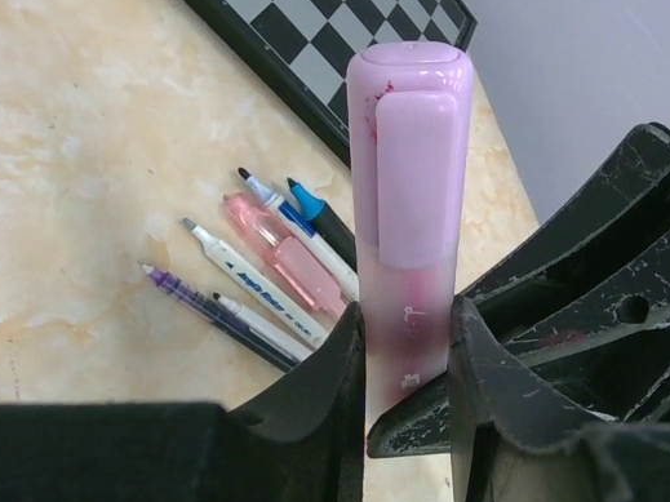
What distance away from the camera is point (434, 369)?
0.150 meters

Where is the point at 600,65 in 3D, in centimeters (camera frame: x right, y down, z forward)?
(28.9, -20.3, 56.8)

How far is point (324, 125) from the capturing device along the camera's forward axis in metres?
0.387

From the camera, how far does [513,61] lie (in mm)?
635

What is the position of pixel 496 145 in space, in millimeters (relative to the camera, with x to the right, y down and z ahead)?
(175, -115, 586)

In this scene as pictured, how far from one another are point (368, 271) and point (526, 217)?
19.38 inches

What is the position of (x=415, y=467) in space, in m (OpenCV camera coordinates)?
(0.053, 0.141, 0.360)

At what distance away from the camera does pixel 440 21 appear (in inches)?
21.49

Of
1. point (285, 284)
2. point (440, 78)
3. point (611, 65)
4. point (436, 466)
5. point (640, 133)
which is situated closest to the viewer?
point (440, 78)

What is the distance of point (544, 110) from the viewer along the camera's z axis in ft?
2.027

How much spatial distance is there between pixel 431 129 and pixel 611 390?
0.111 metres

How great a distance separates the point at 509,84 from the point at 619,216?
0.539 metres

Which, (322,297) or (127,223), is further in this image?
(322,297)

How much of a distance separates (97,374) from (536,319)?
19.4cm

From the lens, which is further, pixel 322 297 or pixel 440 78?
pixel 322 297

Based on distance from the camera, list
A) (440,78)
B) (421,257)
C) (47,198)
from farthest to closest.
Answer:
(47,198), (421,257), (440,78)

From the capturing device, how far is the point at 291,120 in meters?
0.392

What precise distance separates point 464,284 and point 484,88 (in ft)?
1.022

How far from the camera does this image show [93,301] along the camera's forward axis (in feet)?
0.887

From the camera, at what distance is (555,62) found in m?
0.600

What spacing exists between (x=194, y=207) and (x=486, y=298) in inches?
7.97

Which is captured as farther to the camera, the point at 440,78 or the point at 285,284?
the point at 285,284

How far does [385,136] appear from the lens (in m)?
0.105
